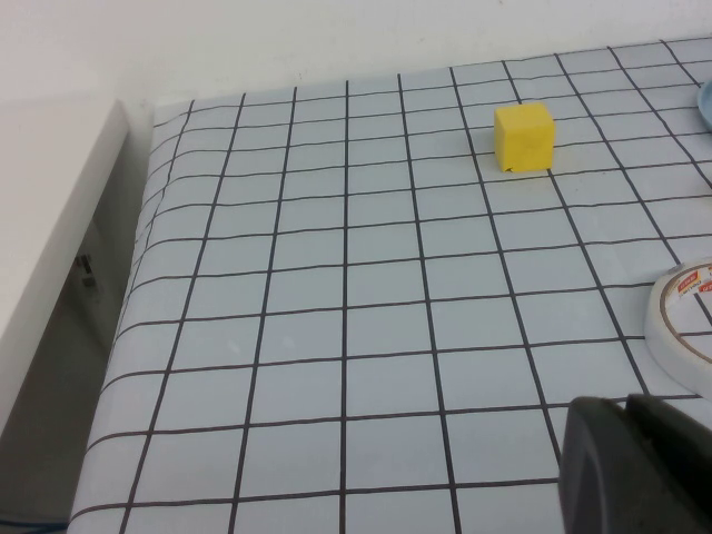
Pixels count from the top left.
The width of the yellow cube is 41mm.
